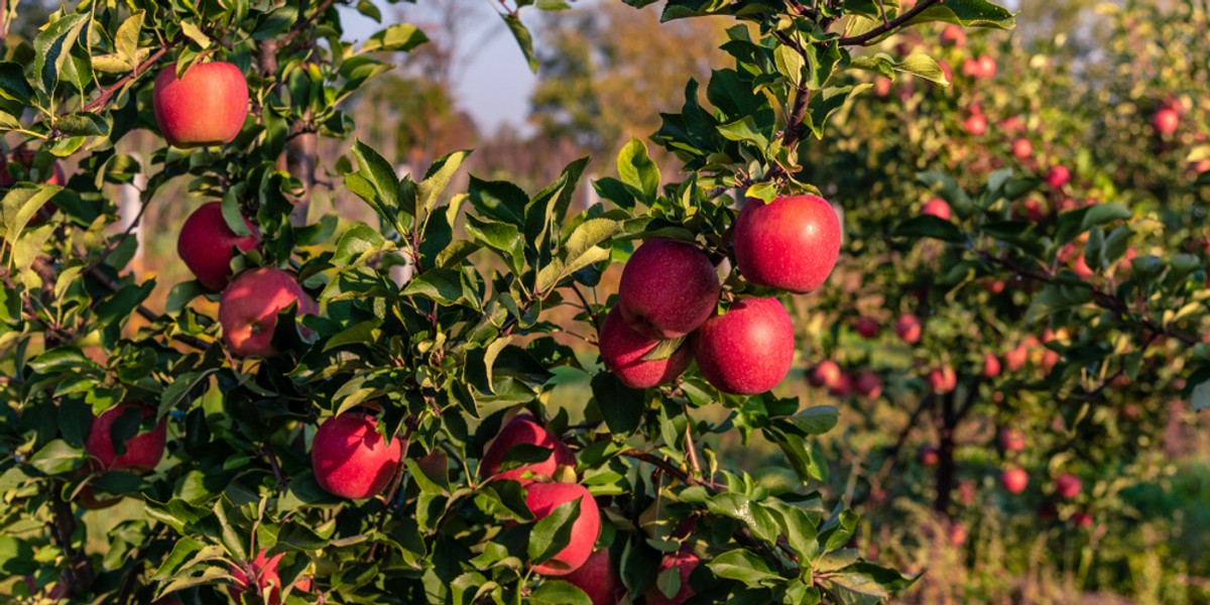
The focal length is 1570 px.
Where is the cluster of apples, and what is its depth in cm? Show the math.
Pixel: (694, 301)
Opposite edges: (609, 369), (839, 226)
Size in the image = sqrt((839 - 609)^2 + (369 - 226)^2) = 271 px
Actual size ≈ 19.4 cm
Distance = focal length * actual size / size in the image = 1570 * 19.4 / 271 = 112.4 cm
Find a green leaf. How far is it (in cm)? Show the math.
Pixel: (55, 48)
Opposite edges: (37, 87), (73, 13)
Size in the image = sqrt((73 - 37)^2 + (87 - 13)^2) = 82 px
Actual size ≈ 6.2 cm
Distance = focal length * actual size / size in the image = 1570 * 6.2 / 82 = 118.7 cm
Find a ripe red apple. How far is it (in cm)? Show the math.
Pixel: (788, 242)
Opposite edges: (734, 247), (840, 237)
Size in the image = sqrt((840 - 734)^2 + (247 - 237)^2) = 106 px
Actual size ≈ 7.4 cm
Distance = focal length * actual size / size in the image = 1570 * 7.4 / 106 = 109.6 cm
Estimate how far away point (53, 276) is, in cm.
145.3
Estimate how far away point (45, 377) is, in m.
1.361
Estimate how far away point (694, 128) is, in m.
1.188
